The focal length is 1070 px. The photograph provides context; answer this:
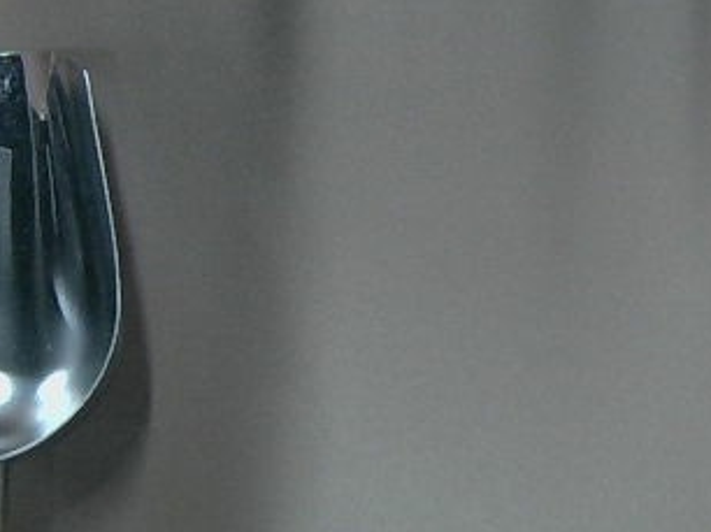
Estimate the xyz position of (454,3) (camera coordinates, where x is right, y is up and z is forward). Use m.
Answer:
(0.036, 0.097, 0.392)

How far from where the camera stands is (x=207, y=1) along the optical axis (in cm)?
40.0

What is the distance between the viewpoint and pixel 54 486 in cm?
40.3

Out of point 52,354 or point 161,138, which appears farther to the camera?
point 161,138

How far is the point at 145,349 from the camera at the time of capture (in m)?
0.401

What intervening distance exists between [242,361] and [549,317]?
113 millimetres

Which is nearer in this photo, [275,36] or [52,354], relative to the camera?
[52,354]

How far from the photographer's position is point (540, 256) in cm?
38.8

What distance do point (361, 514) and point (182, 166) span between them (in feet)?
0.469

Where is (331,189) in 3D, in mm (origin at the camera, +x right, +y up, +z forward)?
(-9, 28, 395)

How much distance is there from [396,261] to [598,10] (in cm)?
11.8

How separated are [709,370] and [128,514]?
21.8 centimetres

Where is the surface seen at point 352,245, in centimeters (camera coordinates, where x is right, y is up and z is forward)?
(-0.1, 0.8, 39.4)

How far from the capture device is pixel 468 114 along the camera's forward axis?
0.391m

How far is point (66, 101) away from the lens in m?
0.395

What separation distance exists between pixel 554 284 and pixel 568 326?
16 millimetres

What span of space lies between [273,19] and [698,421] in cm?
21.4

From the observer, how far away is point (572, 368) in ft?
1.268

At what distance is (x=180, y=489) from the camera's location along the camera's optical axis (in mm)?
399

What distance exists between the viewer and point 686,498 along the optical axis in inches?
15.05
